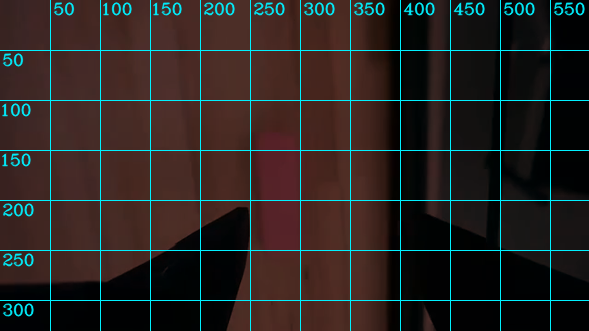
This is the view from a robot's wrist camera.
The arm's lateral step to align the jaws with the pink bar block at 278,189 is 2 cm to the left.
